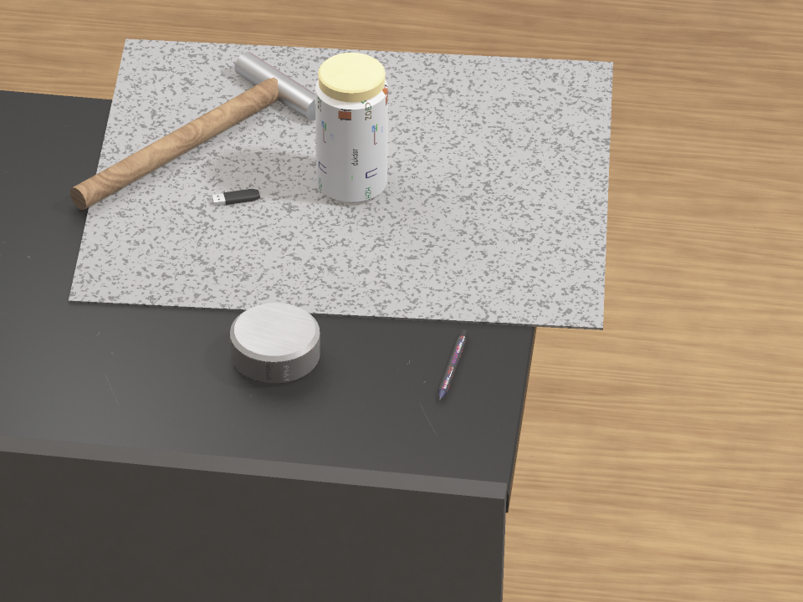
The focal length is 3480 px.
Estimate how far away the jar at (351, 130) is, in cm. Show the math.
True span ≈ 15.2 cm
Opposite edges: (351, 53), (351, 202)
Span in the image = 202 - 53 = 149 px
Distance = focal length · true span / span in the image = 3480 · 15.2 / 149 = 355.0 cm
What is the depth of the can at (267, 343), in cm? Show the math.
True span ≈ 8.4 cm
Opposite edges: (230, 343), (319, 343)
Span in the image = 319 - 230 = 89 px
Distance = focal length · true span / span in the image = 3480 · 8.4 / 89 = 328.4 cm
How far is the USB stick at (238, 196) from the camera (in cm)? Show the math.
True span ≈ 4.7 cm
Opposite edges: (213, 200), (259, 194)
Span in the image = √((259 - 213)² + (200 - 194)²) = 46 px
Distance = focal length · true span / span in the image = 3480 · 4.7 / 46 = 355.6 cm
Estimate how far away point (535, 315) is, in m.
3.355
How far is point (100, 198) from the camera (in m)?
3.472
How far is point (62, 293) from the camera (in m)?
3.378
